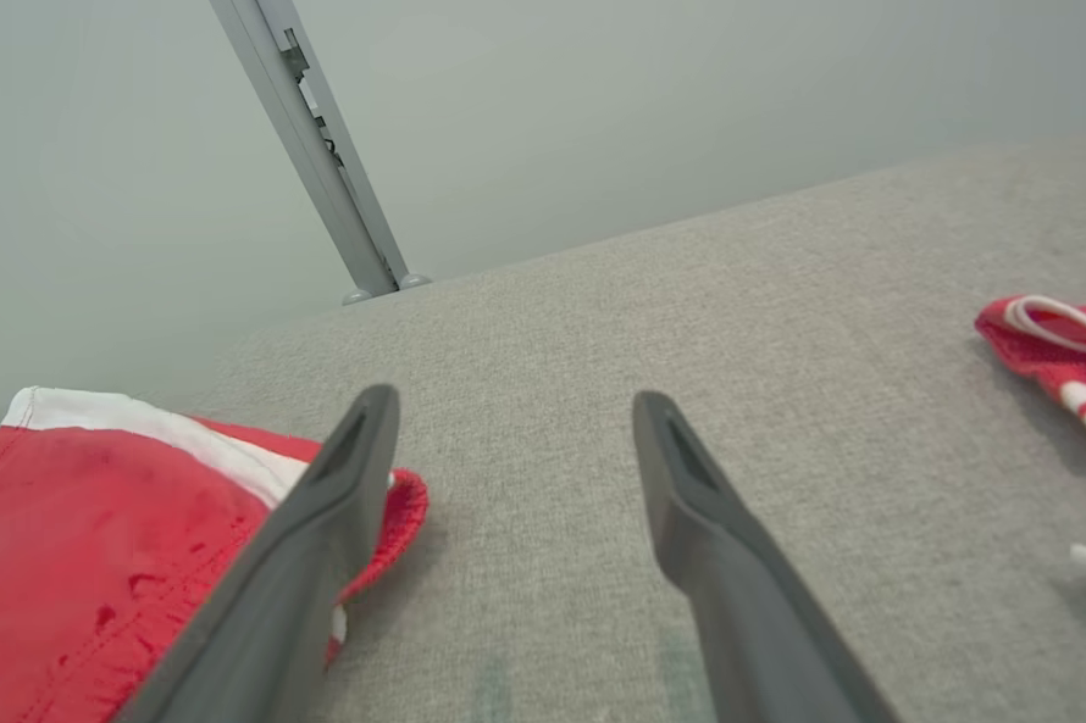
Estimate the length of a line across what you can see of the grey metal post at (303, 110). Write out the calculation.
Real span ≈ 6.4 cm
Opposite edges: (274, 125), (332, 96)
Span in pixels = √((332 - 274)² + (125 - 96)²) = 65 px
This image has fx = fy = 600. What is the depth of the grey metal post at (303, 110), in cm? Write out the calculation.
Depth = focal length · real span / span in pixels = 600 · 6.4 / 65 = 59.1 cm
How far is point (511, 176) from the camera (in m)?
0.596
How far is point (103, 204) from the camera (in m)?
0.608
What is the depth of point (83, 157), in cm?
58.1
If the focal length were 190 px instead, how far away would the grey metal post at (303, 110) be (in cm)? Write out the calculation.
Depth = focal length · real span / span in pixels = 190 · 6.4 / 65 = 18.7 cm
